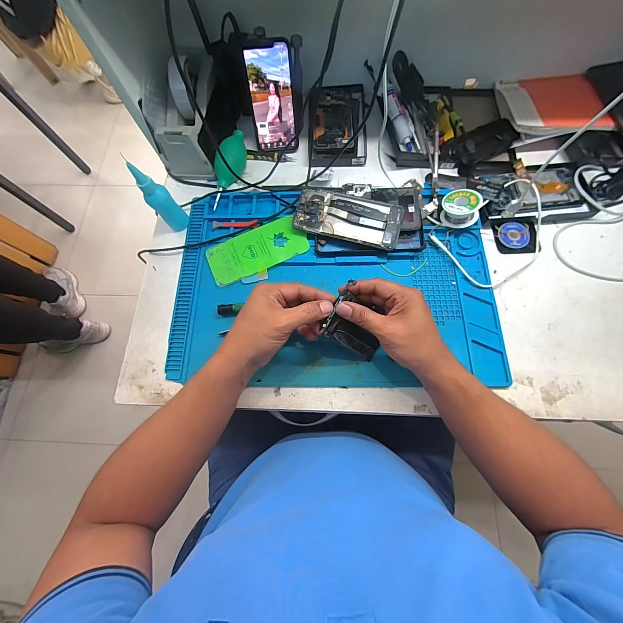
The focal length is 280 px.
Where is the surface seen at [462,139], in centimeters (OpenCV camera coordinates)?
(25.4, -28.8, 46.4)

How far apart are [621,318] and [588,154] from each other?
279mm

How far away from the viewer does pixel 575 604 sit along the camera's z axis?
210 millimetres

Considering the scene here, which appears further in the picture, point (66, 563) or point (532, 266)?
point (532, 266)

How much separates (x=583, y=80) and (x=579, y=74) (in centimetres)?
1.4

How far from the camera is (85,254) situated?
52.67 inches

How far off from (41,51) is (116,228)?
0.84 meters

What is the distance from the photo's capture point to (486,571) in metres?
0.21

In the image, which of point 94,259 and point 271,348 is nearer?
point 271,348

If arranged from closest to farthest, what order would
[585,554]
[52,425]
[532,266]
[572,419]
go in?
[585,554] < [572,419] < [532,266] < [52,425]

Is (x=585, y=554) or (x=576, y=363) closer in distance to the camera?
(x=585, y=554)

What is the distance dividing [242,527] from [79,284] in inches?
57.29

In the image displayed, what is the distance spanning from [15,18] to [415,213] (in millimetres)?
2006

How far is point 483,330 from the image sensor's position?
39.5 cm

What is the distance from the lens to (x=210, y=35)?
1.478ft

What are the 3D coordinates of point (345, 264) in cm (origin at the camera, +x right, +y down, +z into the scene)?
(5.3, -7.4, 43.4)

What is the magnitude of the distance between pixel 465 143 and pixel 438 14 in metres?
0.30

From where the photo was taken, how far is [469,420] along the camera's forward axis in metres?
0.31

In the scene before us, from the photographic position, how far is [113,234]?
4.615 ft

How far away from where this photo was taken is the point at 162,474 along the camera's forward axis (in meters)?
0.30

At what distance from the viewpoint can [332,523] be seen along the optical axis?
0.25 meters

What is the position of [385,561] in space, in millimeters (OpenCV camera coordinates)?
(57, 193, 214)

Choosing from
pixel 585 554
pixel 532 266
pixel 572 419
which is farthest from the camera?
pixel 532 266
